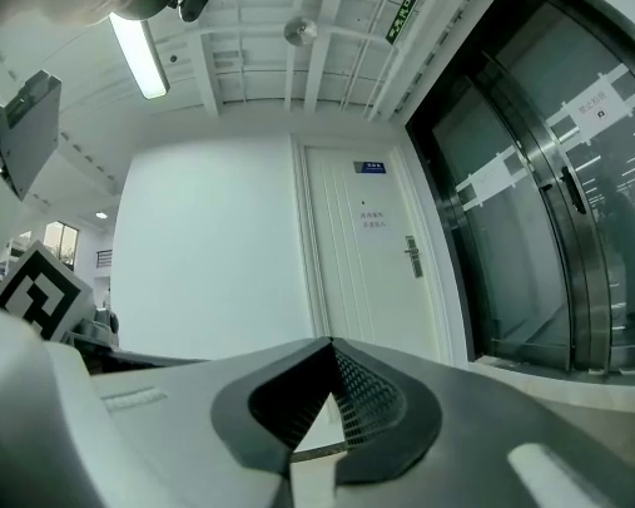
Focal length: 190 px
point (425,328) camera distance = 125cm
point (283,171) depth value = 136cm
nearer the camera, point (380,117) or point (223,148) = point (223,148)
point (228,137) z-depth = 138cm
